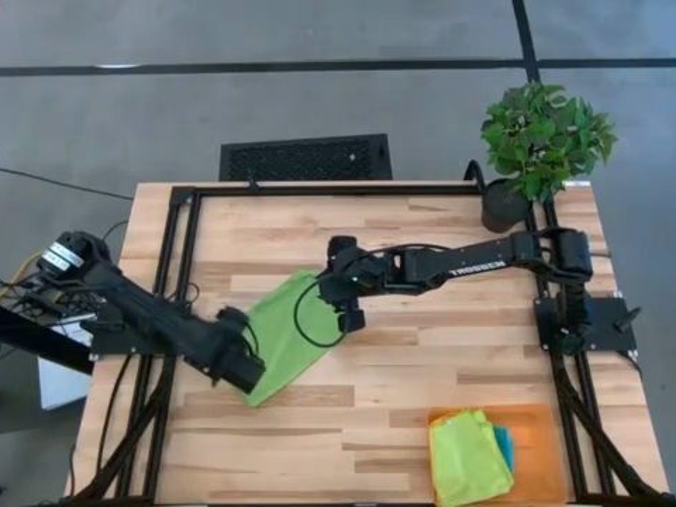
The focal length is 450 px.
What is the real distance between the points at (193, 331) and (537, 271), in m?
0.545
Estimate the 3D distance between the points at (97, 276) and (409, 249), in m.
0.490
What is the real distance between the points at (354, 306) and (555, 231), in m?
0.397
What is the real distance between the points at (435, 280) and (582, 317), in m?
0.344
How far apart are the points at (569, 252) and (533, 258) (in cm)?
6.4
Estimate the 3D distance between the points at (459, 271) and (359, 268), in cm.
16.6
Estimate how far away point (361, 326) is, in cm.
90.2
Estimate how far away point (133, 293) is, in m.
0.667
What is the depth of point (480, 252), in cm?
72.3
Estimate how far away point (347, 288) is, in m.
0.847
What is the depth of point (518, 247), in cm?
68.8
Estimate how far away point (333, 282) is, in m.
0.834
